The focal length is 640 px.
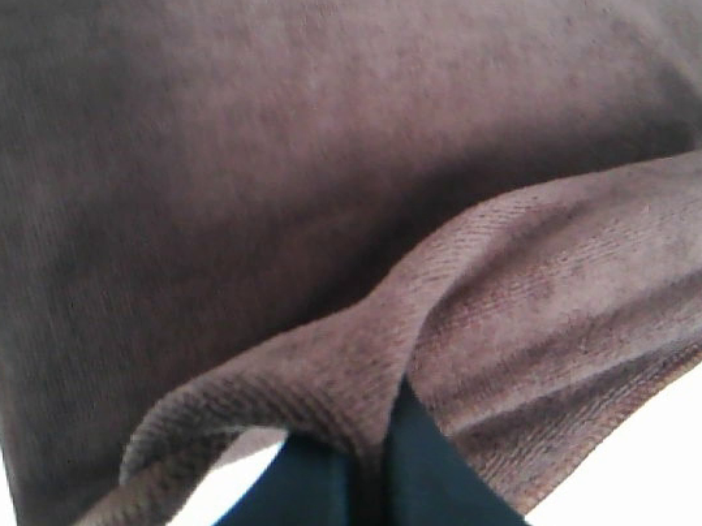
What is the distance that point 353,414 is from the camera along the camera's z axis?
9.7 cm

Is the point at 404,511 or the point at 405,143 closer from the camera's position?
the point at 404,511

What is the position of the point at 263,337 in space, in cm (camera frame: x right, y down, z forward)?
(-2.7, 2.3, 20.1)

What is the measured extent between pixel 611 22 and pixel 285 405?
0.783 feet

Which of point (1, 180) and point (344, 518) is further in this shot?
point (1, 180)

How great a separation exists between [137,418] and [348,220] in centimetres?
8.8

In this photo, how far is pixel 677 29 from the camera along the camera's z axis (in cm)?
28.4

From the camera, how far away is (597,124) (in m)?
0.265

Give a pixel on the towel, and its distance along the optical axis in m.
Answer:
[335,159], 0.208 m

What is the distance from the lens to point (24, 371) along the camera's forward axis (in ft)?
0.559

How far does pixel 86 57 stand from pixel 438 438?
0.454 feet

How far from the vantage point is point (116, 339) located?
18.0 centimetres

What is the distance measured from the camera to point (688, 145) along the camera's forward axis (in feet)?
0.966

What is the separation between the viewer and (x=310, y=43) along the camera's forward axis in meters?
0.201

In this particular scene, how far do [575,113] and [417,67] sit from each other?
0.256ft

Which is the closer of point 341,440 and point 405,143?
point 341,440

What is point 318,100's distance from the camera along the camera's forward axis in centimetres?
20.3

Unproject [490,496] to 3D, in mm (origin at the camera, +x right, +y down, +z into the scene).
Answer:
(17, 28, 78)
